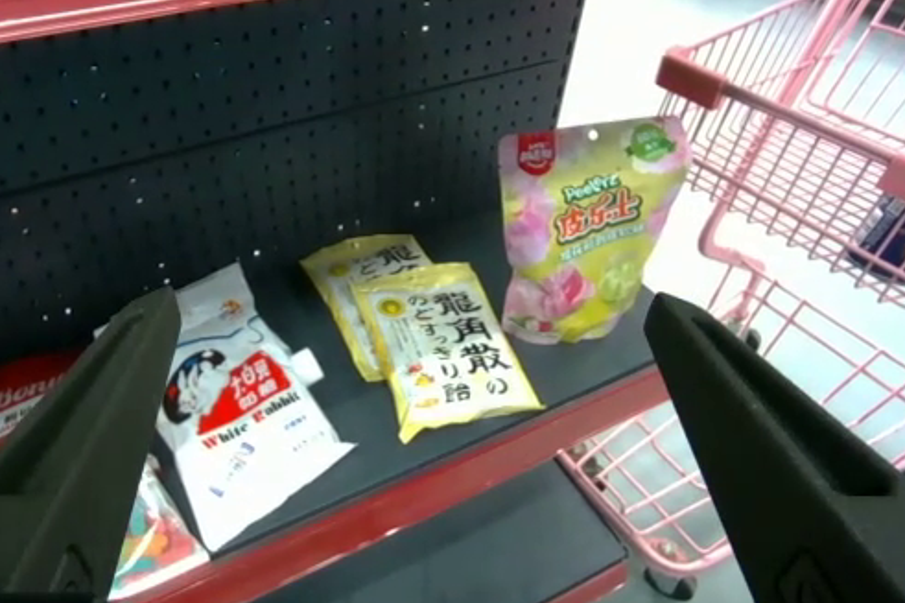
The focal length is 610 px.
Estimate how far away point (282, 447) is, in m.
0.487
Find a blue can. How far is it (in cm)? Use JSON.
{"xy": [898, 220], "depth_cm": 46.3}
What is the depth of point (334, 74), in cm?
55.3
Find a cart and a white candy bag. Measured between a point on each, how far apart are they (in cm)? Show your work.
Cart: at (791, 118), depth ≈ 48.7 cm
White candy bag: at (247, 432), depth ≈ 48.5 cm
Offset in the image plane ≈ 50.9 cm
Depth offset = 48.7 - 48.5 = 0.2 cm
Distance = sqrt(offset in the image plane^2 + depth offset^2) = sqrt(50.9^2 + 0.2^2) = 50.9 cm
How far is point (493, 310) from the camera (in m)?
0.623
